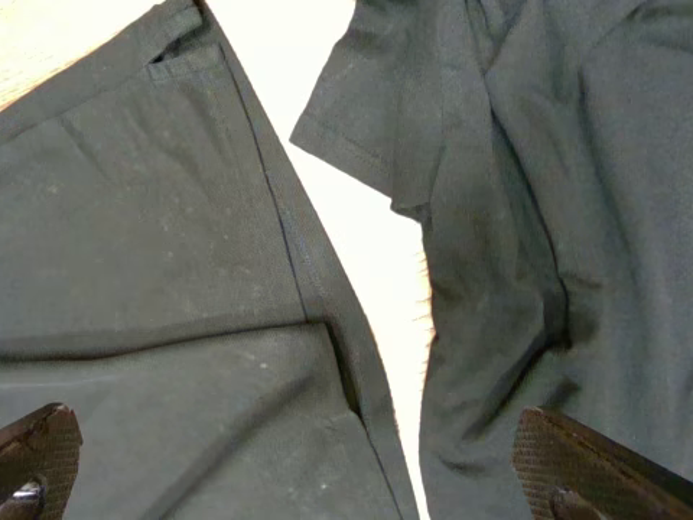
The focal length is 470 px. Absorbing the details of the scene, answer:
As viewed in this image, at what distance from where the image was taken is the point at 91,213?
285mm

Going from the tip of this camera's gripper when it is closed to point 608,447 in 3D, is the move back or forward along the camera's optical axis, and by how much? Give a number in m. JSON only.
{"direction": "back", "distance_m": 0.017}

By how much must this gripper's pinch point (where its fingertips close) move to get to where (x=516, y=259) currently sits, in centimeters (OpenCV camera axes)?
(9.4, -3.5, 15.0)

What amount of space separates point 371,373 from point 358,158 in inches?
4.90

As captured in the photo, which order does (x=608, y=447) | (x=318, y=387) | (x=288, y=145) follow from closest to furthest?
(x=608, y=447), (x=288, y=145), (x=318, y=387)

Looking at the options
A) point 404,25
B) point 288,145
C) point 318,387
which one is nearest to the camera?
point 404,25

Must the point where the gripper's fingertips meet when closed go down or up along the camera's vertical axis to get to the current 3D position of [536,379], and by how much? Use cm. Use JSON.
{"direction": "down", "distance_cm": 2.8}

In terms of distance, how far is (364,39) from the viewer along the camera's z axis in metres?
0.241

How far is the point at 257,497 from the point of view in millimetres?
300

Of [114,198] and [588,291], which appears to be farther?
[114,198]

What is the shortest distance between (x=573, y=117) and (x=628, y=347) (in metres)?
0.120

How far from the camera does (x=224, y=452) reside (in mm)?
298

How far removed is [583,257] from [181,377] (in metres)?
0.242

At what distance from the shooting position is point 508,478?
10.76 inches

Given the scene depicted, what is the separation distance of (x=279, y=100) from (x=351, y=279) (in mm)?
108

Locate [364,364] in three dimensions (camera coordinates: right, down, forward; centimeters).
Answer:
(1.0, 6.2, 27.9)

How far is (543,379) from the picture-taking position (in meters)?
0.256

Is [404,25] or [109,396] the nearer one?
[404,25]

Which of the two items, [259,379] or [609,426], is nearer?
[609,426]

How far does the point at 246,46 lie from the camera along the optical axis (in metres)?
0.254

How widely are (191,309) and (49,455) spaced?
8.36 inches

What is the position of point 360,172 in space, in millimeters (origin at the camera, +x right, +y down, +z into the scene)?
(7, -48, 258)

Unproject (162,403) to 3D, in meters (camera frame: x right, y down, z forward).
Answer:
(-0.122, 0.095, 0.299)

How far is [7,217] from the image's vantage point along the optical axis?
0.960 feet

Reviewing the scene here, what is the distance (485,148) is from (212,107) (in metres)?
0.150

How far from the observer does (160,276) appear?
286mm

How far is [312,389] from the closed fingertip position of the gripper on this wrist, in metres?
0.196
